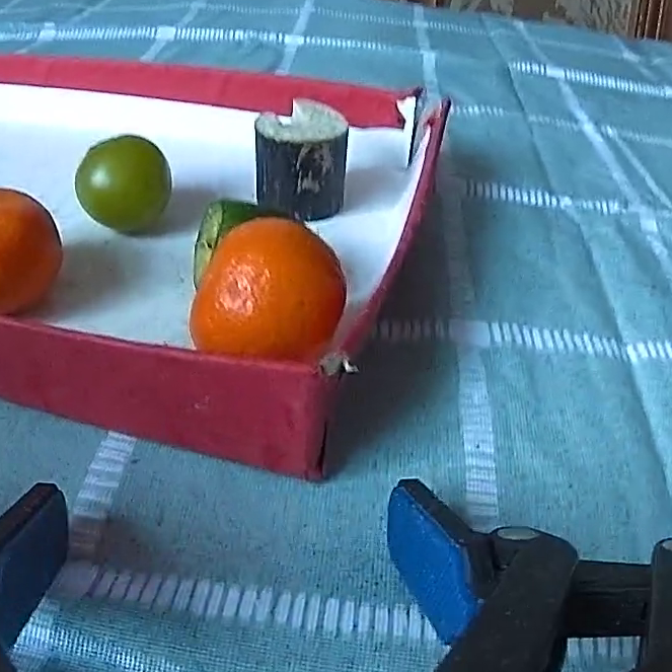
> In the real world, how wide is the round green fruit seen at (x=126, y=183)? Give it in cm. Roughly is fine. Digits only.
4
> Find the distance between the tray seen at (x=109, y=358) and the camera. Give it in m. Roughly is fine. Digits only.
0.17
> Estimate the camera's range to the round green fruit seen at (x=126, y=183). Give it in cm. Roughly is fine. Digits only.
26
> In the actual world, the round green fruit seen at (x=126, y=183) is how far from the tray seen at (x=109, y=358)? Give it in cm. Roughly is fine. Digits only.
10
